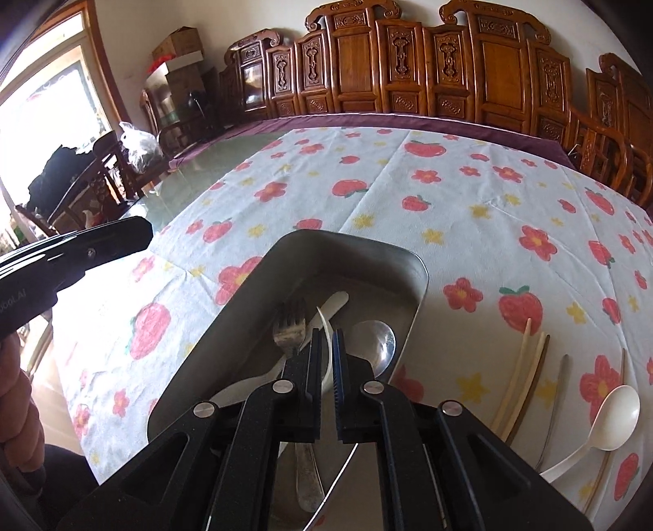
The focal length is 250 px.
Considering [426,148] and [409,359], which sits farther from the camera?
[426,148]

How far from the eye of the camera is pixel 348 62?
0.909 meters

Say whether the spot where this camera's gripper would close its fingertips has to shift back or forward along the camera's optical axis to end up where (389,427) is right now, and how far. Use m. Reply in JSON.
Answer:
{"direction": "back", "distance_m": 0.069}

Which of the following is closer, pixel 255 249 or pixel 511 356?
pixel 511 356

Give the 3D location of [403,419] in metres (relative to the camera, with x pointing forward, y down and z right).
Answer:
(0.063, 0.042, 0.023)

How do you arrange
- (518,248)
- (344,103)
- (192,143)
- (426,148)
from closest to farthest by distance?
1. (518,248)
2. (426,148)
3. (344,103)
4. (192,143)

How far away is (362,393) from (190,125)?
6.016 ft

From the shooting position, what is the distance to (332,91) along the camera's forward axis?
1.053m

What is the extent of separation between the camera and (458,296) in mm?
197

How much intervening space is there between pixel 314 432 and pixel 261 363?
13.7 centimetres

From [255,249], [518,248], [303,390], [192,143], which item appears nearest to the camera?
[303,390]

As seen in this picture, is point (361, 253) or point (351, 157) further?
point (351, 157)

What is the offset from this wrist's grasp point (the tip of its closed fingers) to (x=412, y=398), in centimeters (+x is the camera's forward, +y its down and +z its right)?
(2.4, 4.9, 5.9)

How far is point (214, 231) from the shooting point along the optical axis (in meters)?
0.340

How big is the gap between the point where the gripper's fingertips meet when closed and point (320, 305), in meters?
0.089

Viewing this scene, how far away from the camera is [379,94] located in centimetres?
94.8

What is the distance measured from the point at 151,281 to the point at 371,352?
1.033 feet

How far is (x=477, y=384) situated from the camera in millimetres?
145

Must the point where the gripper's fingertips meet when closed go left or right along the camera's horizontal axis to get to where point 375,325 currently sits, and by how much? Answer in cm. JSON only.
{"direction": "right", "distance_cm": 3.6}

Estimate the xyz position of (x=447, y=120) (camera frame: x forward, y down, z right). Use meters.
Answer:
(0.812, -0.646, 0.510)

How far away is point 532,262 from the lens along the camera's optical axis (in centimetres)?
19.8

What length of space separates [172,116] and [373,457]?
1.998 meters

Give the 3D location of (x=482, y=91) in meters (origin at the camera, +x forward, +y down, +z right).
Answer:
(0.688, -0.782, 0.668)

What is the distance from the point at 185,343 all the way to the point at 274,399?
19.6 centimetres

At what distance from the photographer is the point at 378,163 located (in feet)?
1.245

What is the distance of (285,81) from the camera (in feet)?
3.696

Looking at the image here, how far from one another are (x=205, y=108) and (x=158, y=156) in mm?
458
